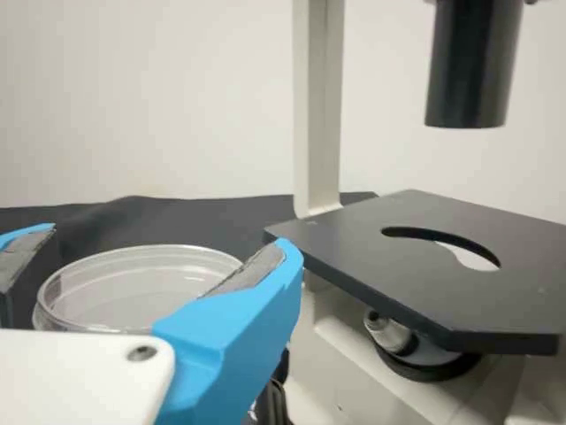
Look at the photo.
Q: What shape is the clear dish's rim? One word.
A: Round
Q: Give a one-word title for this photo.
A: Microscopy
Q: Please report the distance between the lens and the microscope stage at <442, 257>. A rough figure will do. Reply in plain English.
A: The microscope stage at <442, 257> lies at roughly 24 centimetres from the camera.
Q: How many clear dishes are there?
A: One clear dish
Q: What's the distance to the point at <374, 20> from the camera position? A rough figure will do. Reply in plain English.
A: The point at <374, 20> lies at roughly 88 centimetres from the camera.
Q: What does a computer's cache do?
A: It keeps frequently used data close at hand so it can be reached faster.
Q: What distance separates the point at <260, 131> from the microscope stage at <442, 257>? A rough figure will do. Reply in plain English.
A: The 3D distance between the point at <260, 131> and the microscope stage at <442, 257> comes to 87 centimetres.
